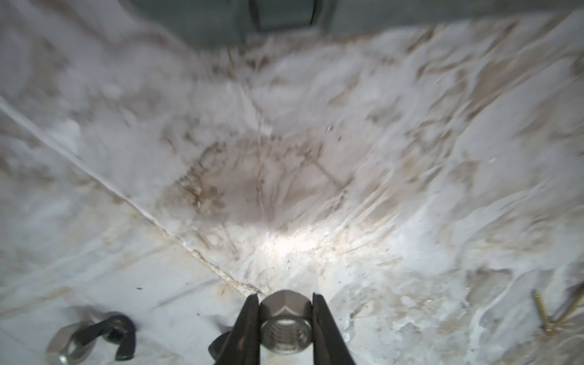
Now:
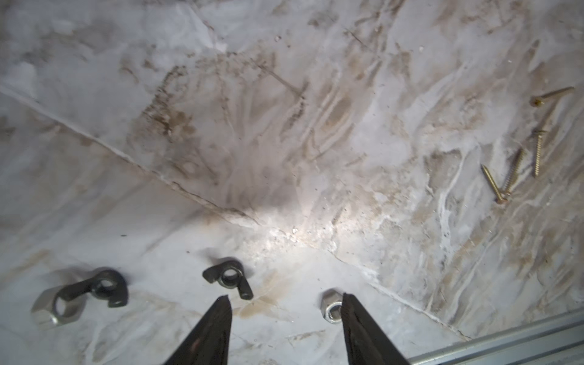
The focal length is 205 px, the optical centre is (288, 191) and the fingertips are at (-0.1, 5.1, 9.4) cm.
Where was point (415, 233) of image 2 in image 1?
[439, 342]
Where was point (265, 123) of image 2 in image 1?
[299, 211]
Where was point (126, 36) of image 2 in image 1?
[171, 107]
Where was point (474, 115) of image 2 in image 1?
[539, 238]
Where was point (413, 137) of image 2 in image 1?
[460, 249]
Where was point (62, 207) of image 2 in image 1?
[87, 253]
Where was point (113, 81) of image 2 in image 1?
[152, 148]
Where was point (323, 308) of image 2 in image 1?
out of view
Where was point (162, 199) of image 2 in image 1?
[181, 263]
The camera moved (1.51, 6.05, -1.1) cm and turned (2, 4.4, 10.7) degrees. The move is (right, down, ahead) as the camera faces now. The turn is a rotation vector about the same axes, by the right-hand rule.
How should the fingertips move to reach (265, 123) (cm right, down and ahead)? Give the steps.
Match in image 1: (299, 211)
Lens distortion: small
Without the rotation = (299, 211) rotated by (-2, -4.4, -10.7) degrees = (288, 217)
Parallax in y = 217 − 123 = 94 px
Pixels from centre = 217 − 191 = 26 px
Depth = (focal length × move down − pixels from centre × move ahead) ÷ parallax = (205 × 6.05 − 26 × (-1.1)) ÷ 94 = (1240.25 − (-28.6)) ÷ 94 = 1268.85 ÷ 94 = 13.5 cm
Right of the camera ≈ -1.5 cm
Down from the camera ≈ -4.2 cm
Offset = (right, down, depth) − fingertips = (-1.5, -4.2, 13.5) − (-0.1, 5.1, 9.4) = (-1.4, -9.3, 4.1) cm
Between the fingers? no
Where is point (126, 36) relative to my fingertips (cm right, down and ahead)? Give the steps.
Match in image 1: (171, 107)
Lens distortion: small
Without the rotation = (171, 107) rotated by (-2, -4.4, -10.7) degrees = (137, 137)
Parallax in y = 137 − 36 = 101 px
Pixels from centre = 137 − 191 = -54 px
Depth = (focal length × move down − pixels from centre × move ahead) ÷ parallax = (205 × 6.05 − (-54) × (-1.1)) ÷ 101 = (1240.25 − 59.4) ÷ 101 = 1180.85 ÷ 101 = 11.7 cm
Right of the camera ≈ -9.2 cm
Down from the camera ≈ -8.3 cm
Offset = (right, down, depth) − fingertips = (-9.2, -8.3, 11.7) − (-0.1, 5.1, 9.4) = (-9.1, -13.4, 2.3) cm
Between the fingers? no
